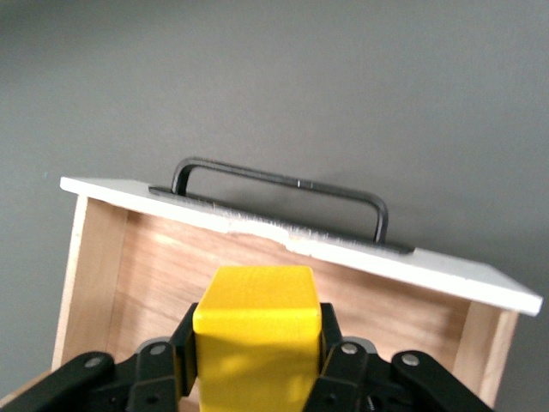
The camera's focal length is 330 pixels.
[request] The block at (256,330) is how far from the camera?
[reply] 12.8cm.
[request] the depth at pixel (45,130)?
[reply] 45.2cm.
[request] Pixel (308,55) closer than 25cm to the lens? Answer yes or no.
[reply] No.
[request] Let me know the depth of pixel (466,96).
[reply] 33.0cm.
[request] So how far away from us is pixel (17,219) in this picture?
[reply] 47.8cm.
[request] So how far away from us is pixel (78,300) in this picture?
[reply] 26.8cm.
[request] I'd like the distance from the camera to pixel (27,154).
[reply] 46.3cm.
